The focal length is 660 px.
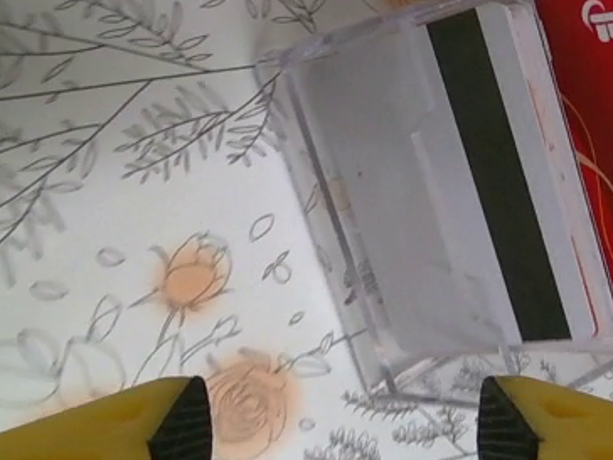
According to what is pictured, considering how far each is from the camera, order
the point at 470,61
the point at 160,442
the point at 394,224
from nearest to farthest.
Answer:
the point at 160,442
the point at 470,61
the point at 394,224

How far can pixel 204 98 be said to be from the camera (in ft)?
0.56

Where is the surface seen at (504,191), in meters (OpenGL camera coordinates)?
(0.048, 0.010, -0.158)

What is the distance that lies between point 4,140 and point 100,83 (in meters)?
0.03

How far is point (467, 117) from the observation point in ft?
0.51

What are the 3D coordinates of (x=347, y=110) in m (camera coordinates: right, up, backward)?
(0.011, 0.031, -0.169)

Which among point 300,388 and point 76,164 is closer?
point 76,164

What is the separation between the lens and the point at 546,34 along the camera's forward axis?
0.16 metres

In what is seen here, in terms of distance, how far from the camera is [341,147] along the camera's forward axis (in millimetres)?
176

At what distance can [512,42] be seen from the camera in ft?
0.47

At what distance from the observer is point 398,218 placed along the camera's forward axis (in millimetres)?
172

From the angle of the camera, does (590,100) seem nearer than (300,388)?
Yes

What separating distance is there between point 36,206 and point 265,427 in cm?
8.3

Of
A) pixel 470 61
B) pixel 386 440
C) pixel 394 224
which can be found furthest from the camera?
pixel 386 440

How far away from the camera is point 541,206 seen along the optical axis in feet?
0.51

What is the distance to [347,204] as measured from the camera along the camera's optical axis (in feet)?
0.60

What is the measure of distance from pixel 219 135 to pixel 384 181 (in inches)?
1.76

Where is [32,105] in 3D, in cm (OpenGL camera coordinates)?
(-6.3, 2.9, -15.2)

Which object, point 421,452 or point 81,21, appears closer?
point 81,21

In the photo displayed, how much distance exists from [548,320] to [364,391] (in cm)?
5.9

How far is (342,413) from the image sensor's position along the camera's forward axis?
0.635 feet
